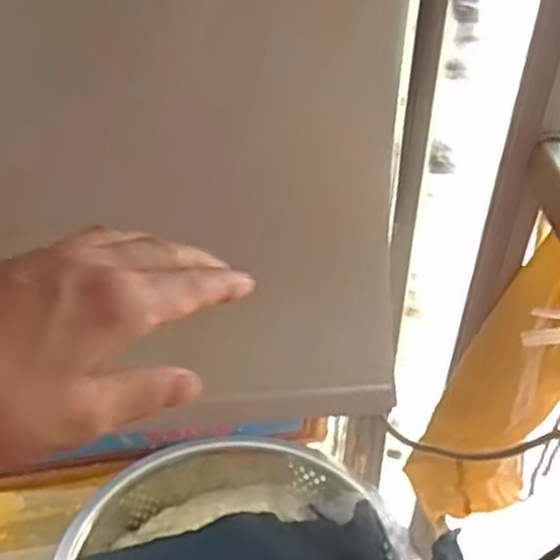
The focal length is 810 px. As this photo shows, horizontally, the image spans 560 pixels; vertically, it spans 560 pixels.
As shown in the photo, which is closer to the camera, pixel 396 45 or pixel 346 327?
pixel 396 45

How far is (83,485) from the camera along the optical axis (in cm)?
107.6

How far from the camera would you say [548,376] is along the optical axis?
26.70 inches

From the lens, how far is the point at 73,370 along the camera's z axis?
0.267 metres

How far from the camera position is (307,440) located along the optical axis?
1.072 meters

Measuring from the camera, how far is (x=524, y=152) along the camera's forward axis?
58.5 centimetres

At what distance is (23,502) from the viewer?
1.055 m

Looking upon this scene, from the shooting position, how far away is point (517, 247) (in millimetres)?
631

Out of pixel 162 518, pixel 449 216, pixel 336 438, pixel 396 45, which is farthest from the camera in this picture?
pixel 336 438

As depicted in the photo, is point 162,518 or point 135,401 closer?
point 135,401

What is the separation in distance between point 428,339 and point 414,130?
323 mm

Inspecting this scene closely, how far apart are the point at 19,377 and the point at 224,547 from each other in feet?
2.475

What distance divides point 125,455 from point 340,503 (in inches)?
10.98

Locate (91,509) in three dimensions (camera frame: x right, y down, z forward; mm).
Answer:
(-225, 275, 947)

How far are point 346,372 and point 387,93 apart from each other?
0.259 metres

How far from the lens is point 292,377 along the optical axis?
0.770 metres

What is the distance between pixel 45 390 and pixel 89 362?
22 millimetres

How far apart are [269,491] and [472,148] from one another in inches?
19.56

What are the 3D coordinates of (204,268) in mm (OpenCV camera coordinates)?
(-31, -4, 336)

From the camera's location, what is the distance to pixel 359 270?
750mm

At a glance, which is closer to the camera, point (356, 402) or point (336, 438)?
point (356, 402)

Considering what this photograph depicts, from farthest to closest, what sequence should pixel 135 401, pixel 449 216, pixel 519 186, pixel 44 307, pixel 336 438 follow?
1. pixel 336 438
2. pixel 449 216
3. pixel 519 186
4. pixel 135 401
5. pixel 44 307

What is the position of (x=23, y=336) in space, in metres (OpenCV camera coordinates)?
(-0.081, 0.018, 0.257)
